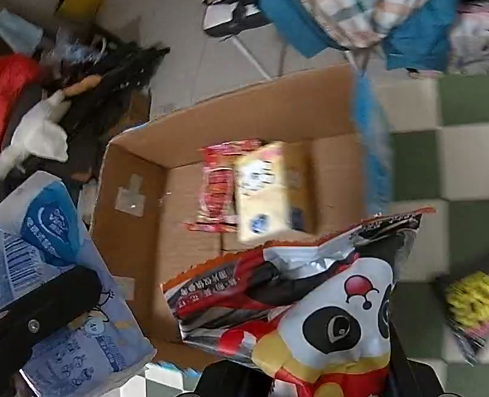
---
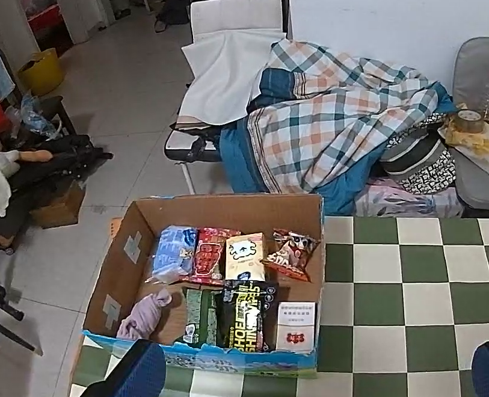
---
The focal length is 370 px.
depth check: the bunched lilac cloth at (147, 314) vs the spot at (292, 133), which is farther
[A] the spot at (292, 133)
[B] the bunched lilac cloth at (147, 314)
[A] the spot at (292, 133)
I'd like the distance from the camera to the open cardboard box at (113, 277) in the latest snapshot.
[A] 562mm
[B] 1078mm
[A] 562mm
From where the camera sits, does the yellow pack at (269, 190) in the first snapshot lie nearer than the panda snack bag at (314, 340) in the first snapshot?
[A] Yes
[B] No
[B] No
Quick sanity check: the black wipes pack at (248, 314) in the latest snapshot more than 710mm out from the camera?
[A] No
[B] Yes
[A] No
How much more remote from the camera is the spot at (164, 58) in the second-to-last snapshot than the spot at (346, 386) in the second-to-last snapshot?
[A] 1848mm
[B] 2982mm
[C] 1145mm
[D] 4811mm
[A] 1848mm
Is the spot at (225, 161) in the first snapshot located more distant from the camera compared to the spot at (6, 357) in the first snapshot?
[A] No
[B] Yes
[B] Yes
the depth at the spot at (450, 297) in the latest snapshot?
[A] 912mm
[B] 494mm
[B] 494mm
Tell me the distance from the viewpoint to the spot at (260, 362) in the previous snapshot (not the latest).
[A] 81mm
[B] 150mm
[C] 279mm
[A] 81mm
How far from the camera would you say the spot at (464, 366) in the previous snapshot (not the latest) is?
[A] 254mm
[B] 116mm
[A] 254mm
